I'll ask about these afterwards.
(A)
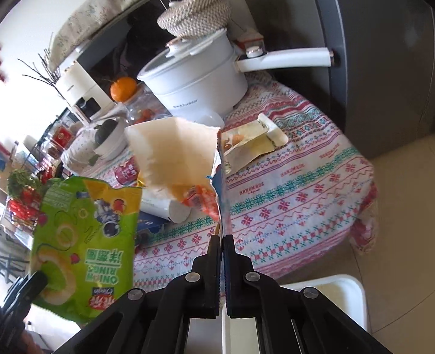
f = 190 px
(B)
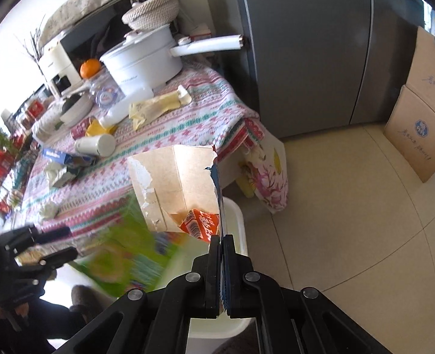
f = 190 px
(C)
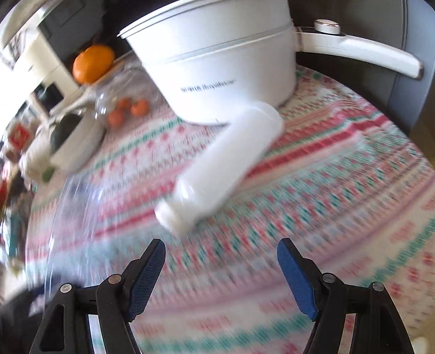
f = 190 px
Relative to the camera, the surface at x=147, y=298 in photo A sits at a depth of 65 mm.
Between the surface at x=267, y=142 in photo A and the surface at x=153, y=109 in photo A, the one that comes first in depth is the surface at x=267, y=142 in photo A.
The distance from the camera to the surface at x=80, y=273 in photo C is 196 mm.
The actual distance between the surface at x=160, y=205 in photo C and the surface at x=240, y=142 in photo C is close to 97 mm.
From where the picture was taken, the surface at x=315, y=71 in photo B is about 430 mm away.
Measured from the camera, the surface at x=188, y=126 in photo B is 351 mm away.
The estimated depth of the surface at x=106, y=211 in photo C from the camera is 244 mm.
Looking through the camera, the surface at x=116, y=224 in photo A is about 204 mm away.
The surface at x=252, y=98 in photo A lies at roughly 418 mm from the camera.
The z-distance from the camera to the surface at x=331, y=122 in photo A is 278 mm.
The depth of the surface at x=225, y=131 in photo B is 300 mm.
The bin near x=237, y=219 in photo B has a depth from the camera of 281 mm.
